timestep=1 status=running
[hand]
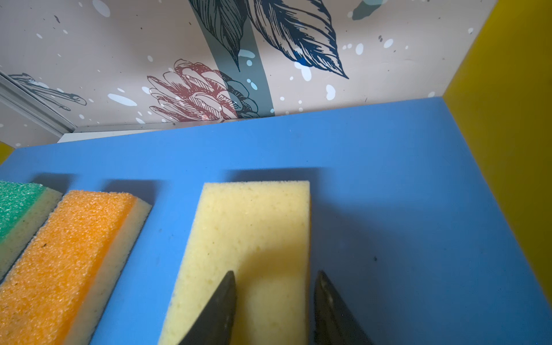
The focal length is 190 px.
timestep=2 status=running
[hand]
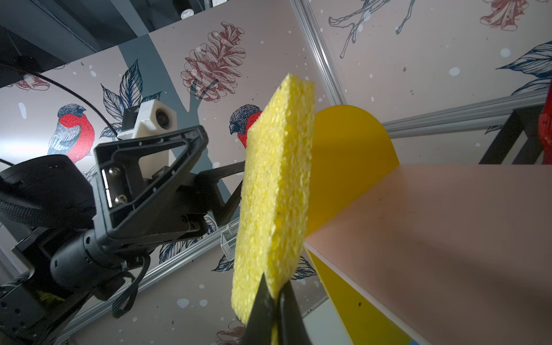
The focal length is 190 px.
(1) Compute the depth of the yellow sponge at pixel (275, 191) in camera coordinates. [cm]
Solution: The range from the camera to the yellow sponge at pixel (275, 191) is 8.2 centimetres.
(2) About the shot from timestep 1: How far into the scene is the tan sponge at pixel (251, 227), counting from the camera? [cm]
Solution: Along the camera's viewing axis, the tan sponge at pixel (251, 227) is 10.5 centimetres out.
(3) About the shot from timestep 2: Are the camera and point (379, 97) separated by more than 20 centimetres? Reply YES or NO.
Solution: YES
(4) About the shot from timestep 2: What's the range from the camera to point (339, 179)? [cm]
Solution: From the lens, point (339, 179) is about 28.2 centimetres away.
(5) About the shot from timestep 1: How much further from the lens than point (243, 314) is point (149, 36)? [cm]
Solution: The front-to-back separation from point (243, 314) back to point (149, 36) is 24.4 centimetres.
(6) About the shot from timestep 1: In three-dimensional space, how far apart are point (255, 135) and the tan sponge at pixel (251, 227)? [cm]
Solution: Going straight from point (255, 135) to the tan sponge at pixel (251, 227) covers 8.8 centimetres.
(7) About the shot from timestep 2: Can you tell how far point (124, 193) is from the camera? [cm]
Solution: The distance between the lens and point (124, 193) is 13.3 centimetres.
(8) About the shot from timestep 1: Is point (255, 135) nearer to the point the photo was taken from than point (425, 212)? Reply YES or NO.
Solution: NO
